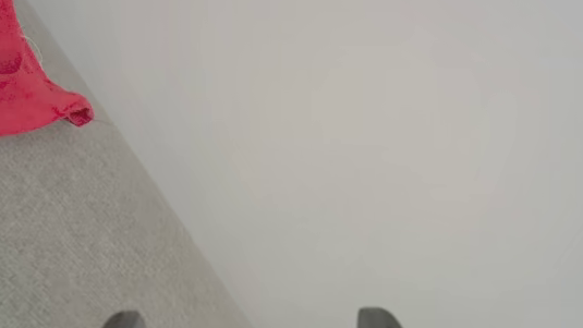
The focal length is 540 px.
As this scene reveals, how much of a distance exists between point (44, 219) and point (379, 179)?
1.294 feet

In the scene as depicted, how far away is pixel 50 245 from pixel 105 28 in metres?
0.309

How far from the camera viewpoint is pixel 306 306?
2.122 ft

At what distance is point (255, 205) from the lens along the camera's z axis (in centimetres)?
58.3

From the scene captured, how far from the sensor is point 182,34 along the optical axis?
19.81 inches

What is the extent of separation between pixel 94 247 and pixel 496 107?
42.5cm

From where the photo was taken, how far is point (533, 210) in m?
0.599

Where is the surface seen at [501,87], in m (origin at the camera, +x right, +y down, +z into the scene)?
(0.202, -0.072, 0.541)

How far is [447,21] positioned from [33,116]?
0.383 m

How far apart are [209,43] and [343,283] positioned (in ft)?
1.040

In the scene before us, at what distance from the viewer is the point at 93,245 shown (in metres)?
0.268

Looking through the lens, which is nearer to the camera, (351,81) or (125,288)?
(125,288)

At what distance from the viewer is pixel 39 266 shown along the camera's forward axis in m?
0.224

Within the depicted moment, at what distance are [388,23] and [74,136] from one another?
31.4cm

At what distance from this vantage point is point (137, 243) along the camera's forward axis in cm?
31.2

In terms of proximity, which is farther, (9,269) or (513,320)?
(513,320)

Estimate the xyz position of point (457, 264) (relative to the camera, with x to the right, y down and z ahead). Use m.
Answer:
(0.193, 0.118, 0.626)

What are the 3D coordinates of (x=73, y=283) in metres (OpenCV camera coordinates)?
(-0.102, 0.056, 0.238)

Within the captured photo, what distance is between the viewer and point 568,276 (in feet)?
2.084

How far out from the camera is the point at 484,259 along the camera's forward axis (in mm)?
625

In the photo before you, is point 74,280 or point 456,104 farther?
point 456,104
